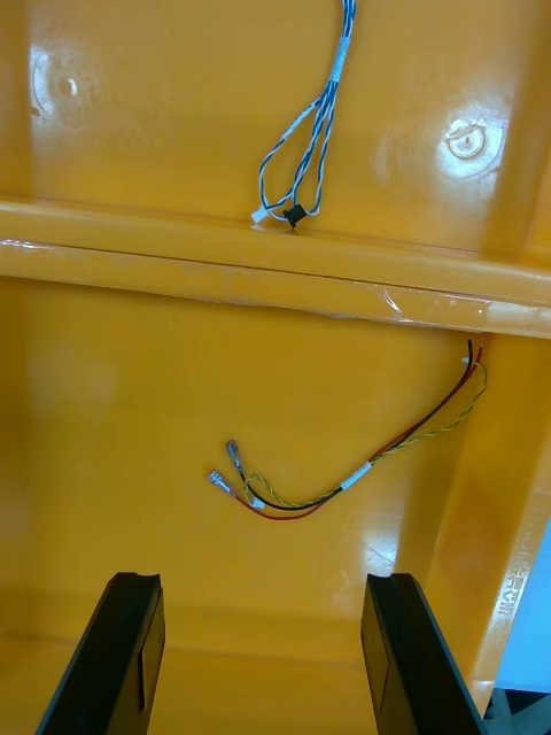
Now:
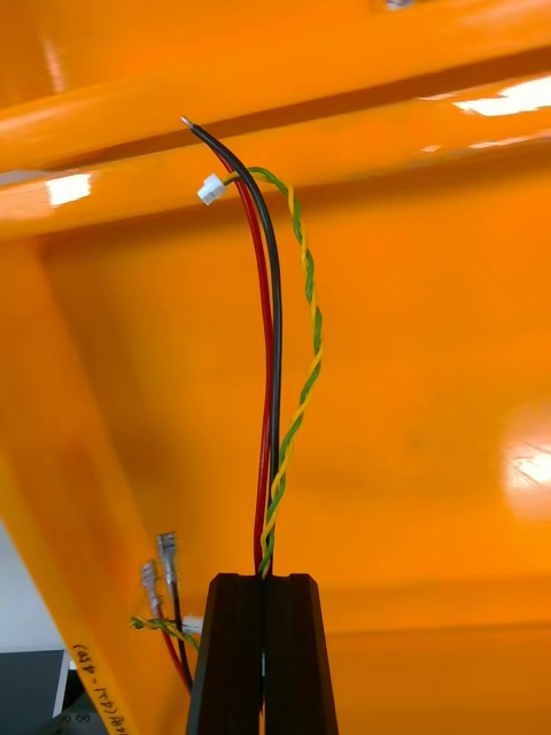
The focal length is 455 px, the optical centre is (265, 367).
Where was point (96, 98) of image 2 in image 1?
[52, 213]
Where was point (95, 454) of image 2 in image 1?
out of view
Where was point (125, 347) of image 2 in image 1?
[24, 364]
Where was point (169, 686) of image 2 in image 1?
out of view
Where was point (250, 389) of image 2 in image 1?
[114, 423]
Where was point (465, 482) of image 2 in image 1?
[260, 534]
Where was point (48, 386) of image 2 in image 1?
out of view
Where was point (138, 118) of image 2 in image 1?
[75, 234]
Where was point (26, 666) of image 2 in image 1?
out of view
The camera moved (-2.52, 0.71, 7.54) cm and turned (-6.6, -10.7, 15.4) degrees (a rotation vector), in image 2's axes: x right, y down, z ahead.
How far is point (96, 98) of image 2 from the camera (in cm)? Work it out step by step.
Same point in image 1: (52, 213)
Lens distortion: small
Without the rotation = (52, 213) rotated by (6.6, 10.7, -15.4) degrees = (104, 217)
Shift in y = 217 - 98 = 119 px
Pixels from centre = 217 - 367 = -150 px
Depth = (focal length * move down - pixels from centre * move ahead) / shift = (455 * 0.71 - (-150) * 7.54) / 119 = (323.05 - (-1131)) / 119 = 1454.05 / 119 = 12.2 cm
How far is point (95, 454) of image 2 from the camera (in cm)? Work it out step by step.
Same point in image 1: out of view, so can't triangulate
Depth ≈ 23.6 cm
